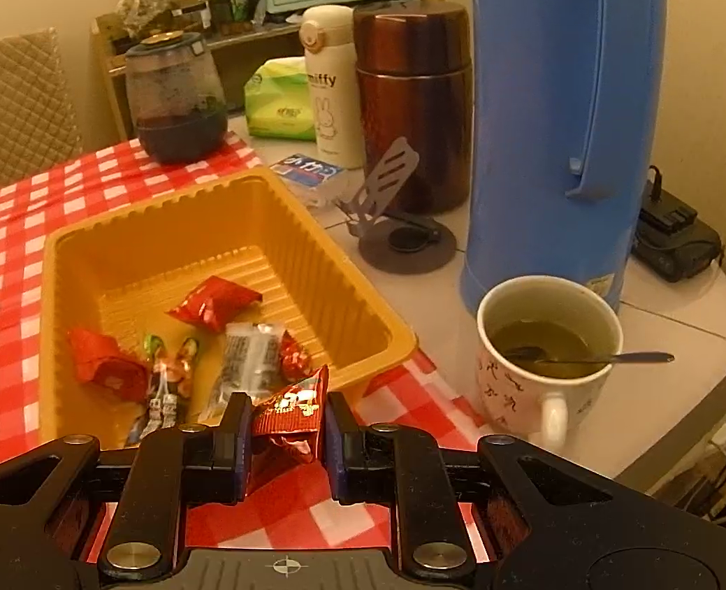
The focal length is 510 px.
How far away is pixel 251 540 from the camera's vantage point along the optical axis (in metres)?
0.26

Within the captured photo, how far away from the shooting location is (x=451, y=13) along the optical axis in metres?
0.41

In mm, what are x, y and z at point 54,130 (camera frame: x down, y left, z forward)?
(-423, 776, 1117)

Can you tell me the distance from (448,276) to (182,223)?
240 mm

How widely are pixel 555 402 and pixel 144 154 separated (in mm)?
648

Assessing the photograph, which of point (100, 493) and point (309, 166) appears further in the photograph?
point (309, 166)

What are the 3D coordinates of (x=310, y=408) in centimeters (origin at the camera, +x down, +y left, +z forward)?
(3.0, 1.3, 13.4)

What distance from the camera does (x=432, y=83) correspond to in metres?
0.44

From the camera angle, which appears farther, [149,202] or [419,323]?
[149,202]

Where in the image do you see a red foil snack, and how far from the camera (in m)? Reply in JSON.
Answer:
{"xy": [293, 412], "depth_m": 0.133}

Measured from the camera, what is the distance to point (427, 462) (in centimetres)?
8.6

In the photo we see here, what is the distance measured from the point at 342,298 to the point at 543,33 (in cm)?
20.7

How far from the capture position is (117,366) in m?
0.32

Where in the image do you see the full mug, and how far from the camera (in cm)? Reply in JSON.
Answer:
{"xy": [546, 347], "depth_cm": 32.1}

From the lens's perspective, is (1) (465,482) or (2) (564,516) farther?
(1) (465,482)

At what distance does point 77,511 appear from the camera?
0.227 ft

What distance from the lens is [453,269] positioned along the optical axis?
1.472ft

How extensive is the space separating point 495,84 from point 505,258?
118 millimetres

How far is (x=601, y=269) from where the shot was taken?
32.9cm
